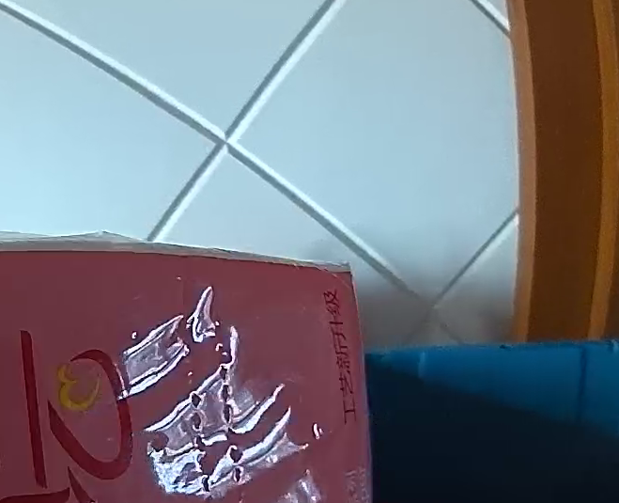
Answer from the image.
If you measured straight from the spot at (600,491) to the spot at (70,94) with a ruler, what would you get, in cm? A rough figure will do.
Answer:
86 cm.
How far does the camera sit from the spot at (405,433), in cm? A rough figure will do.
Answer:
54 cm.
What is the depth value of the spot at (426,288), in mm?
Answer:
950 mm.
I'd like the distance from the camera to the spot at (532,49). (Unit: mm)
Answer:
727 mm.
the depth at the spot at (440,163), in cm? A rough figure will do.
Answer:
89 cm.
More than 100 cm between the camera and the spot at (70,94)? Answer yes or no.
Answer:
No.
